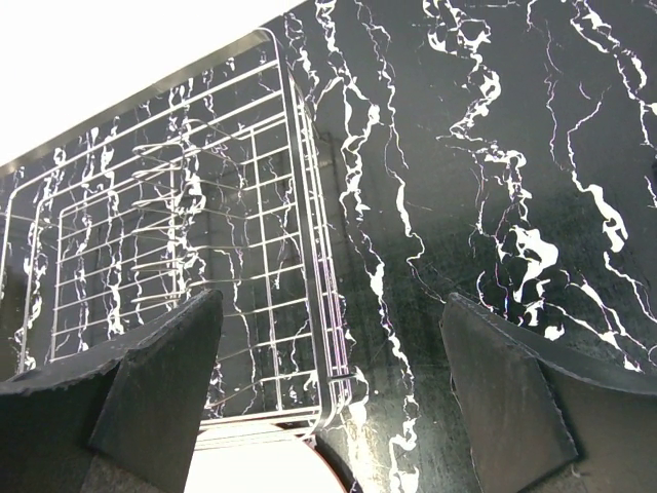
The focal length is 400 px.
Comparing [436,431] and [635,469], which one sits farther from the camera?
[436,431]

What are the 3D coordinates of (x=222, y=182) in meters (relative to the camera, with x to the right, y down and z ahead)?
(-0.123, -0.077, 0.448)

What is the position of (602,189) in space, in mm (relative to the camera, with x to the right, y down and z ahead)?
(198, -45, 292)

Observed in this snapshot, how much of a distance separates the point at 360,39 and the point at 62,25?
0.336 metres

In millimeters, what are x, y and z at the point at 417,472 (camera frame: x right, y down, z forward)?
(63, 166, 298)

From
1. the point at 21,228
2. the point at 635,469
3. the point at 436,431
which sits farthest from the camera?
the point at 21,228

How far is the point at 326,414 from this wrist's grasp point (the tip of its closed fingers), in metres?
0.116

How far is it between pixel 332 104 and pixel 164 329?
353mm

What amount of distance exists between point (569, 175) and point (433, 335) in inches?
6.32

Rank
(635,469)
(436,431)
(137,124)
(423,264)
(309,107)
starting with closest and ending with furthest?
(635,469) < (436,431) < (423,264) < (309,107) < (137,124)

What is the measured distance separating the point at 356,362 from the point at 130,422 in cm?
26.7

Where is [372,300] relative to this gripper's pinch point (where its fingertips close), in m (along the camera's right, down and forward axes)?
(0.036, 0.023, 0.195)

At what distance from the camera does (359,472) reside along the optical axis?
315mm

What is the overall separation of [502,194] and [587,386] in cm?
28.1

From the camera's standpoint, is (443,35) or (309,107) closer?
(443,35)

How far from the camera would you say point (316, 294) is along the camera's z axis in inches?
10.14

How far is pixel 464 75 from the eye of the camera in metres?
0.359

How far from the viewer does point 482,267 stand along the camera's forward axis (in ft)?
1.030

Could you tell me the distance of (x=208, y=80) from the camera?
0.499 metres

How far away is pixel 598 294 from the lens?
0.277 meters

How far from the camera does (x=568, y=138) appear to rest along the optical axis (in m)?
0.310

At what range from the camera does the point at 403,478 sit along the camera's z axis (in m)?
0.301

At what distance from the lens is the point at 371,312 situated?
0.342 m

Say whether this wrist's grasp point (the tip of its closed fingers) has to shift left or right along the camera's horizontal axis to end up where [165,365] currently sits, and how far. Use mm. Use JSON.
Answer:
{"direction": "left", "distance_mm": 41}

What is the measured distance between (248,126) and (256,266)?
0.164 metres

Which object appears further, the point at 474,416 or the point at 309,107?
the point at 309,107

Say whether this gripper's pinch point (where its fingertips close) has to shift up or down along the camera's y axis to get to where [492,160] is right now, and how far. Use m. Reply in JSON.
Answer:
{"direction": "up", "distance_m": 0.094}
